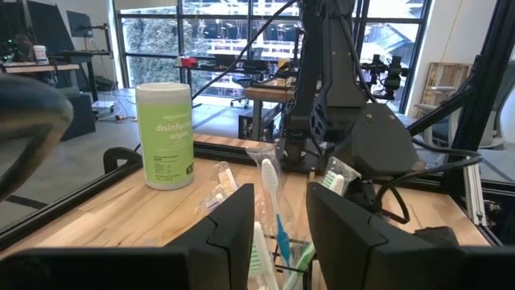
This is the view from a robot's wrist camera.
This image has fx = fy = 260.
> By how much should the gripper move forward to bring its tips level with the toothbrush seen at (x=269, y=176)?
11.8cm.
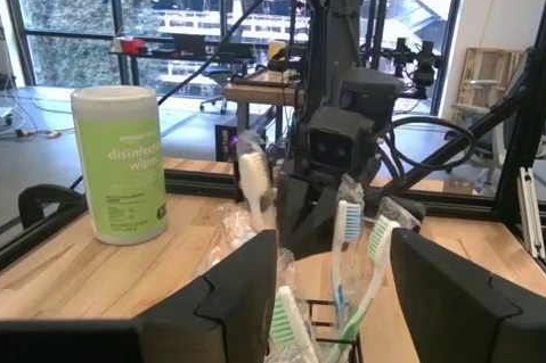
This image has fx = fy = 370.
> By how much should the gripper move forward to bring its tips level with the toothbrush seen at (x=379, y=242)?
10.7cm.
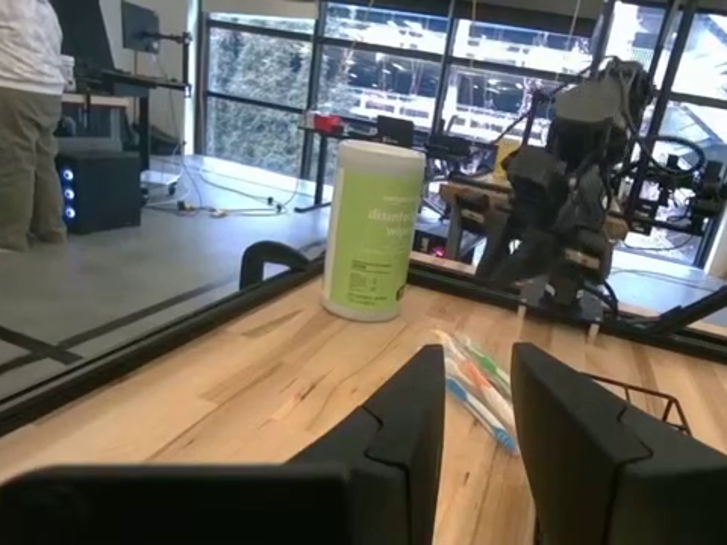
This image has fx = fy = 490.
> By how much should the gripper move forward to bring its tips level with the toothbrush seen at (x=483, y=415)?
29.5cm.
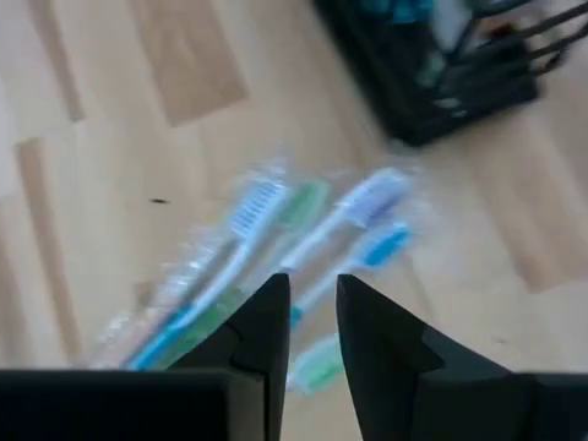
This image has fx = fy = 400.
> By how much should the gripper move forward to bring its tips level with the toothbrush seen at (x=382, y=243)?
7.4cm.
